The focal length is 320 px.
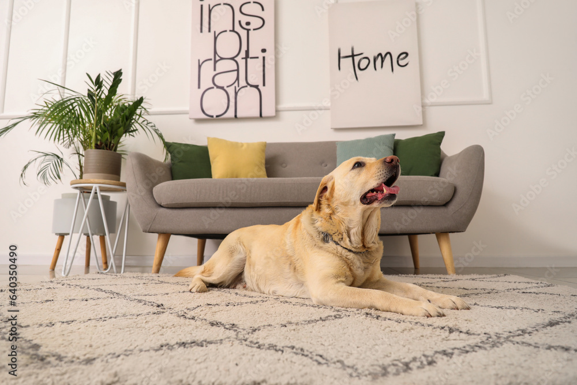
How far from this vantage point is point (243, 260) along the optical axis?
1590mm

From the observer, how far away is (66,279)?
186 cm

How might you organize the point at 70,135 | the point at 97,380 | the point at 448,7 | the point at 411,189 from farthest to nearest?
the point at 448,7 → the point at 70,135 → the point at 411,189 → the point at 97,380

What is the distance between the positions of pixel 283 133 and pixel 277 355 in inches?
121

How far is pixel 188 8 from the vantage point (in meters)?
3.73

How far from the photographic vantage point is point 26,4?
3.82 metres

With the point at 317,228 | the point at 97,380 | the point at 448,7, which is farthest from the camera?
the point at 448,7

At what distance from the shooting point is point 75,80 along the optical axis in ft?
12.3

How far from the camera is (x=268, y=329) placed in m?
0.82

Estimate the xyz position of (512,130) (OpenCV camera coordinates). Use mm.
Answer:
(2317, -646, 3326)

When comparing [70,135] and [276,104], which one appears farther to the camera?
[276,104]

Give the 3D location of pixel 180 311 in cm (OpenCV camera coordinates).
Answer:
(-34, 38, 101)

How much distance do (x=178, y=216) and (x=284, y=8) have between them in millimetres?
2760

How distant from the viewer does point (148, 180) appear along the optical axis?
2.45m

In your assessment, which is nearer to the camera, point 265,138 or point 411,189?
point 411,189

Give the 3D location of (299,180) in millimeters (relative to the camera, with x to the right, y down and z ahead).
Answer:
(75, -85, 2264)

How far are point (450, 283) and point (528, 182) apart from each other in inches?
89.6

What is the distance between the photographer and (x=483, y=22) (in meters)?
3.47

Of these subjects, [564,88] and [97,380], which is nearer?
[97,380]

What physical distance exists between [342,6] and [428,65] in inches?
45.6

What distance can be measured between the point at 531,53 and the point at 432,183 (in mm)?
2461

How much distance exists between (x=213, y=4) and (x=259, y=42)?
2.34ft

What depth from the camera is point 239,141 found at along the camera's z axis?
11.7 ft
